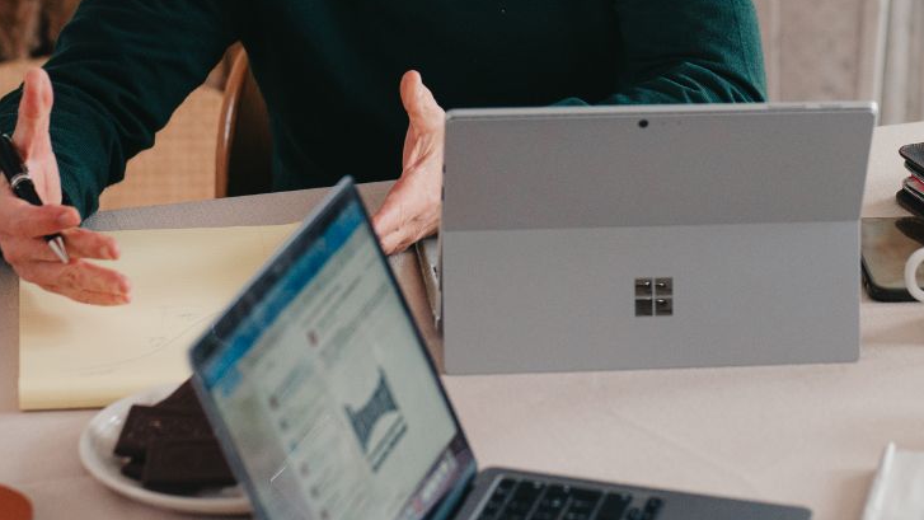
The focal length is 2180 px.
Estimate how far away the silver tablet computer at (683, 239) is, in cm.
148.9
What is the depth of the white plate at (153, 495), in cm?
133.5
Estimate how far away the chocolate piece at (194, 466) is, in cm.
131.0
